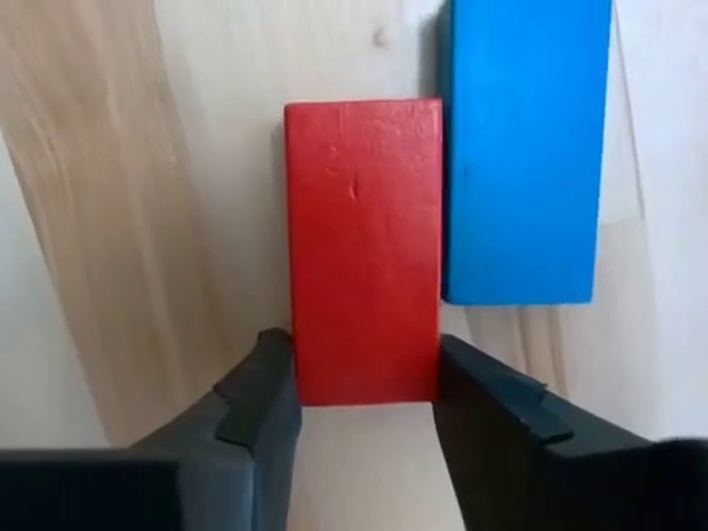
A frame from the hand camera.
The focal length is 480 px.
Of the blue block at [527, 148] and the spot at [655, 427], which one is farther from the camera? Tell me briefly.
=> That's the spot at [655, 427].
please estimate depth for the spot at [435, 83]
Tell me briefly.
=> Around 4.0 inches.
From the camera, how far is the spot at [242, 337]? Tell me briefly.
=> That's 4.2 inches.
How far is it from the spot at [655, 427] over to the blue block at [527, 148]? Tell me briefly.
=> Just about 2.9 inches.
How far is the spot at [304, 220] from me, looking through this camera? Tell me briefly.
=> About 3.5 inches.
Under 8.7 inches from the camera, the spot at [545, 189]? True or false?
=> True.
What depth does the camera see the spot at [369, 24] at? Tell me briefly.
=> 4.0 inches.
